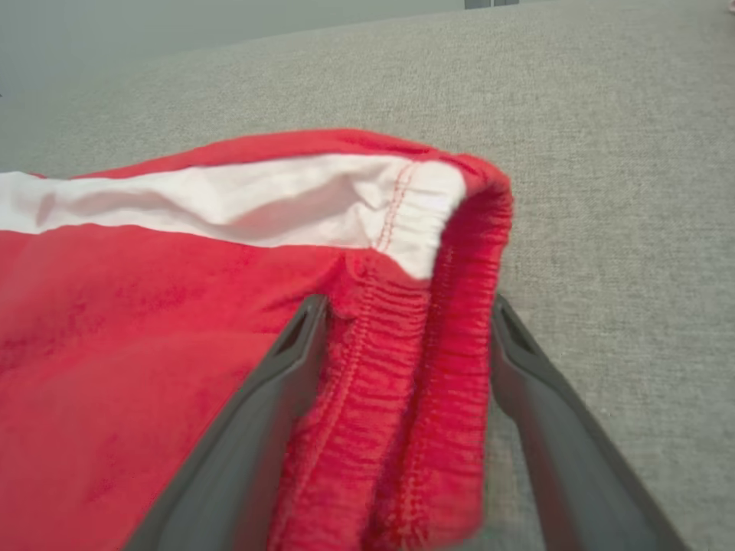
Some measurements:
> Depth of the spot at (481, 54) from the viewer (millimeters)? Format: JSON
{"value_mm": 211}
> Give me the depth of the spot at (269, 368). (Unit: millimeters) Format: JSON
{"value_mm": 84}
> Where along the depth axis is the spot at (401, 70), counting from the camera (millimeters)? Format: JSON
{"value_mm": 217}
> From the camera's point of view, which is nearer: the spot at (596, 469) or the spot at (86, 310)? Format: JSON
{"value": "spot at (596, 469)"}
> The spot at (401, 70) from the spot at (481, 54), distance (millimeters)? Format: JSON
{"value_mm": 46}
